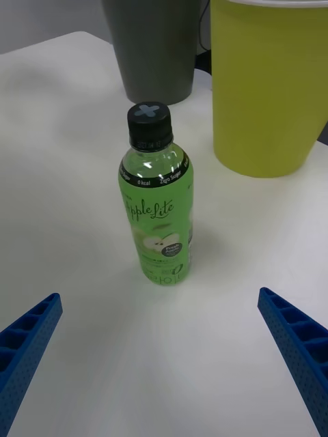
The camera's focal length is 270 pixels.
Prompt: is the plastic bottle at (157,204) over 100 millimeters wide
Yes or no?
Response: No.

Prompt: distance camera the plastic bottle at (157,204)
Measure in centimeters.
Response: 21.0 centimeters.

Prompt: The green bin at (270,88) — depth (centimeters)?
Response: 31.3 centimeters.

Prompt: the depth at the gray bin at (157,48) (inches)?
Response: 19.2 inches.

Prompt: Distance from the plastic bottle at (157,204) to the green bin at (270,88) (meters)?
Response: 0.220 meters.

